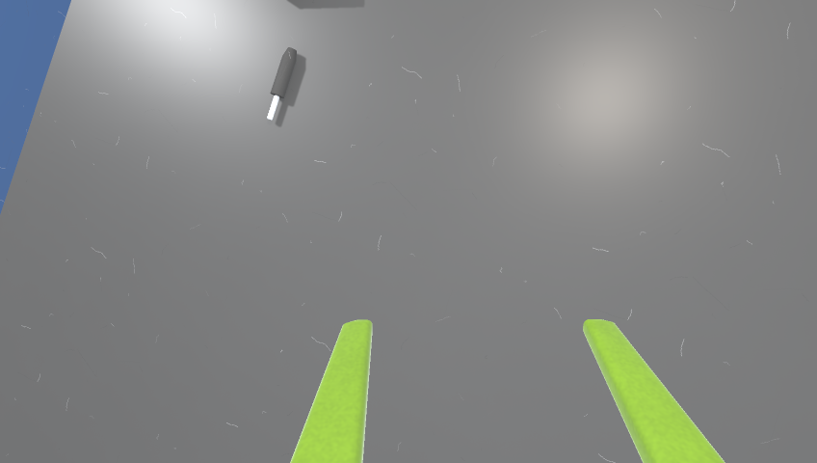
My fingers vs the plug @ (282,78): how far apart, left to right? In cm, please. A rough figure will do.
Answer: 10 cm left
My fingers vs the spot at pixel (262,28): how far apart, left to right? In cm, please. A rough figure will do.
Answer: 12 cm left
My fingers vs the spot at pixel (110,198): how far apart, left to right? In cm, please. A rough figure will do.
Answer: 24 cm left
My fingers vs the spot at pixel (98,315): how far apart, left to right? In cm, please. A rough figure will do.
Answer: 25 cm left
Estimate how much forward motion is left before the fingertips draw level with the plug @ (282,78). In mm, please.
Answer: around 287 mm
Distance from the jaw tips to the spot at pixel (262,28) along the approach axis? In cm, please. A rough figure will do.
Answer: around 32 cm
